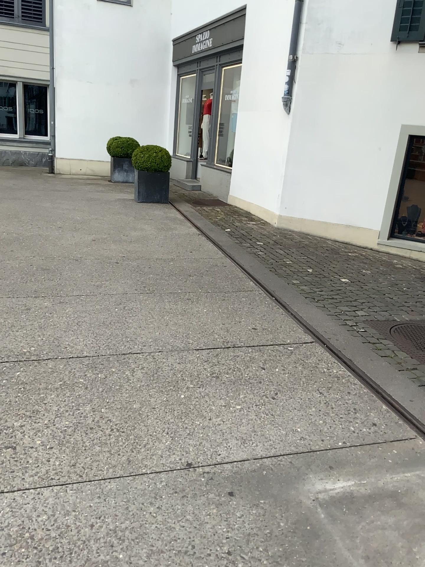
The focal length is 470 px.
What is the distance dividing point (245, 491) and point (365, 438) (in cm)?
73

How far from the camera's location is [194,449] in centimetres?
215

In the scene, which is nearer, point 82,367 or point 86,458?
point 86,458

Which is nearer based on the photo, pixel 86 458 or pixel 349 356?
pixel 86 458

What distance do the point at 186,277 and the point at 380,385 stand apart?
2.26 meters

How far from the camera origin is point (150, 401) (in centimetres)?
251

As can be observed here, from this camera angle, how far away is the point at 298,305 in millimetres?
3994

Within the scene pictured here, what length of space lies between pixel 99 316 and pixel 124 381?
3.14 feet

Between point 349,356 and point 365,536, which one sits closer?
point 365,536

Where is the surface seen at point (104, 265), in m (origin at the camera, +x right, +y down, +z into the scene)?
(-1.08, -0.11, 4.71)

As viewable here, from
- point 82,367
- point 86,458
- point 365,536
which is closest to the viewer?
point 365,536

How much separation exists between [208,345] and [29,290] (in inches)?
67.4

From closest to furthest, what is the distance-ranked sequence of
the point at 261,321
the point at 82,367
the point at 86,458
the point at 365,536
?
the point at 365,536
the point at 86,458
the point at 82,367
the point at 261,321

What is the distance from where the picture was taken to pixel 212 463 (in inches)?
81.5

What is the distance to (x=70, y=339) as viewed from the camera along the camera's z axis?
3.16 meters

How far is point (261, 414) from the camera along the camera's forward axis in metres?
2.45

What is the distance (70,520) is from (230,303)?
2439 millimetres

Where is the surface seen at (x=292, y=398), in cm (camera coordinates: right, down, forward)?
(45, 67, 261)

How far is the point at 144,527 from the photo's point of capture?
1721mm

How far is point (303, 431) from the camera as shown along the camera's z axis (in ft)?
7.64

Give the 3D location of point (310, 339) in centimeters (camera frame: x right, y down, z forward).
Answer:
(71, 45, 342)

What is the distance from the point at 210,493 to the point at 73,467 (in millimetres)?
595

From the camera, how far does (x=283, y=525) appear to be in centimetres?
177
